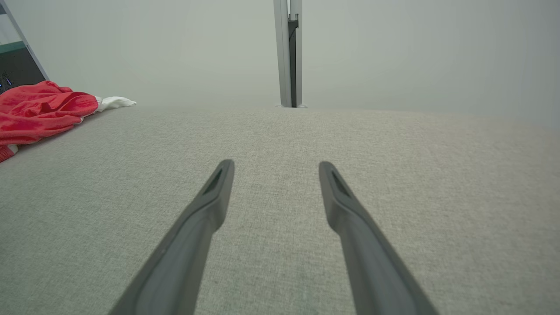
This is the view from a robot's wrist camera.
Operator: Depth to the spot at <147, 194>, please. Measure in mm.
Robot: 224 mm
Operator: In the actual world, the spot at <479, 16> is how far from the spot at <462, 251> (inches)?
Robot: 24.3 in
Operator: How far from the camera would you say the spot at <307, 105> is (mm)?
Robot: 700 mm
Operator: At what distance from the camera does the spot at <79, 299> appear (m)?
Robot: 0.148 m
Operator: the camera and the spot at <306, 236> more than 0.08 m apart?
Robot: yep
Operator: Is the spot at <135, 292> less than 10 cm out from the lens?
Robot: yep
